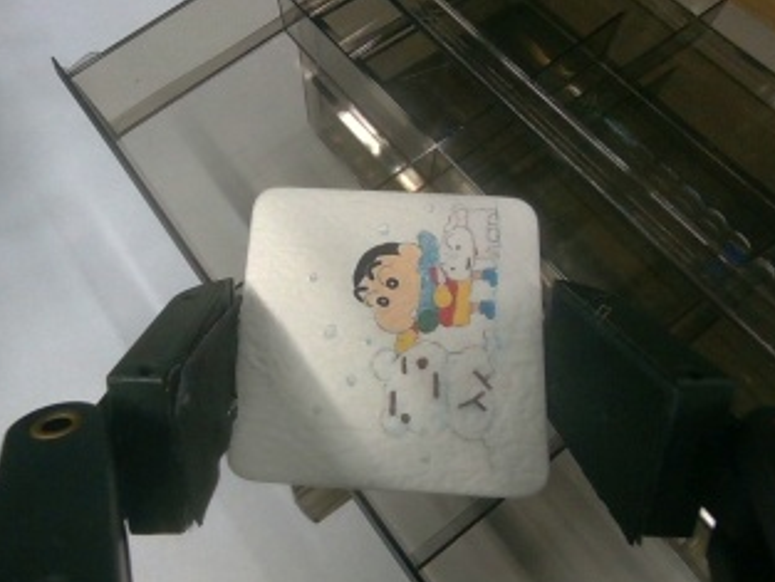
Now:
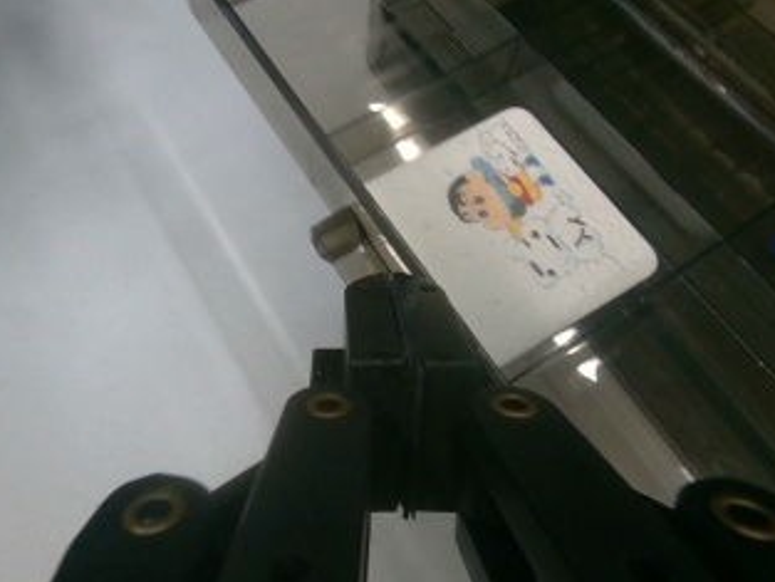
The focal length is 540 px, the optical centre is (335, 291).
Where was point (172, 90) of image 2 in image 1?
[114, 175]
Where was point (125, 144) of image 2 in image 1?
[70, 240]
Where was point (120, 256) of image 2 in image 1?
[73, 362]
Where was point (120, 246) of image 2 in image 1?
[73, 351]
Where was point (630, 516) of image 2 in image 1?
on the gripper
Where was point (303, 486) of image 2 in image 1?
on the gripper
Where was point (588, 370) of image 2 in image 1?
hidden
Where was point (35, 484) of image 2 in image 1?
out of view
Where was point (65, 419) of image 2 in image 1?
hidden
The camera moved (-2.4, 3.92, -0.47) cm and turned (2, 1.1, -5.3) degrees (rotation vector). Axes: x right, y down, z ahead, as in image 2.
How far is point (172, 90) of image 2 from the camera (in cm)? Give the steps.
Match in image 1: (114, 175)
Lens distortion: small
Corrected for the turn = (114, 175) rotated by (-2, -1.1, 5.3) degrees = (114, 173)
Shift in y = 173 - 90 = 83 px
Pixels from centre = 173 - 291 = -118 px
Depth = (focal length * move down - pixels from centre * move ahead) / shift = (540 * 3.92 - (-118) * (-0.47)) / 83 = (2116.8 - 55.46) / 83 = 2061.34 / 83 = 24.8 cm
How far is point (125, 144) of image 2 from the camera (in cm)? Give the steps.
Match in image 1: (70, 240)
Lens distortion: small
Corrected for the turn = (70, 240) rotated by (-2, -1.1, 5.3) degrees = (63, 234)
Shift in y = 234 - 144 = 90 px
Pixels from centre = 234 - 291 = -57 px
Depth = (focal length * move down - pixels from centre * move ahead) / shift = (540 * 3.92 - (-57) * (-0.47)) / 90 = (2116.8 - 26.79) / 90 = 2090.01 / 90 = 23.2 cm
